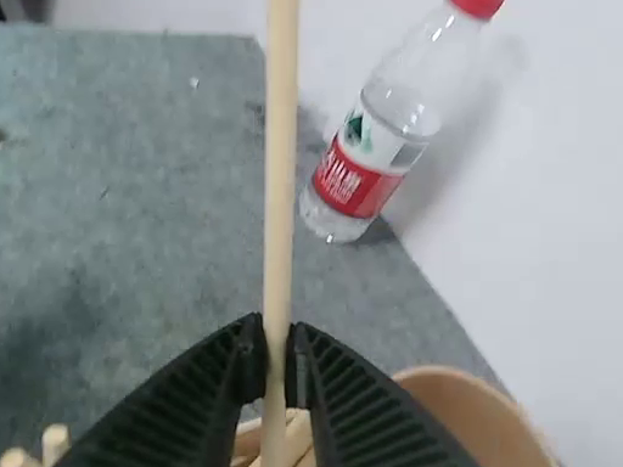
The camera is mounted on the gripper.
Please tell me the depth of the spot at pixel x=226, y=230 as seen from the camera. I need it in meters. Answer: Its depth is about 0.41m.
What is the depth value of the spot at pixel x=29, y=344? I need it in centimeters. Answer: The camera is 31cm from the spot at pixel x=29, y=344.
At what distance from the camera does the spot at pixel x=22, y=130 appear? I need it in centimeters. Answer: Estimated at 39cm.
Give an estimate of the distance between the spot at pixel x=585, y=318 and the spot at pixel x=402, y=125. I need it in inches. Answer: Around 7in.
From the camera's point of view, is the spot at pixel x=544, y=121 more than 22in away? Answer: No
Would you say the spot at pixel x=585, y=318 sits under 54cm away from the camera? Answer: Yes
